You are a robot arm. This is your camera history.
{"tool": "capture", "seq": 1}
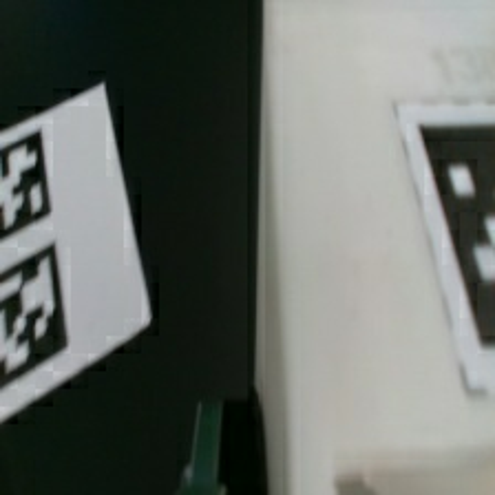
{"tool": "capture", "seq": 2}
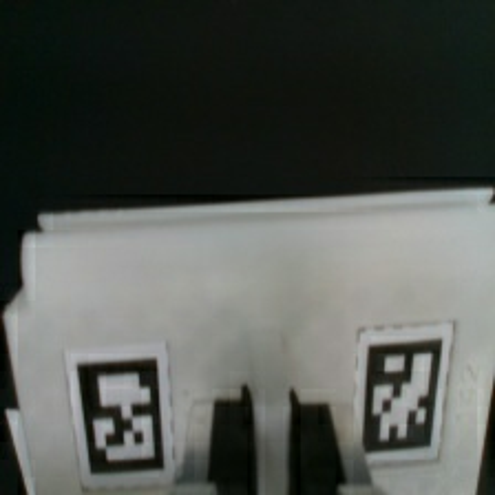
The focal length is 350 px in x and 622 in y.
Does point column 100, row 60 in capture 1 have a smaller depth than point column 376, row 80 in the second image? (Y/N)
N
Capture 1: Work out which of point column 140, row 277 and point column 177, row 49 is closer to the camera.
Point column 140, row 277
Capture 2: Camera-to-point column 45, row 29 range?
About 14 cm
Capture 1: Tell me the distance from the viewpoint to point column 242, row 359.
About 22 cm
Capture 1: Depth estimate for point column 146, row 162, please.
About 26 cm
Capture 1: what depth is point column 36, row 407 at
About 21 cm
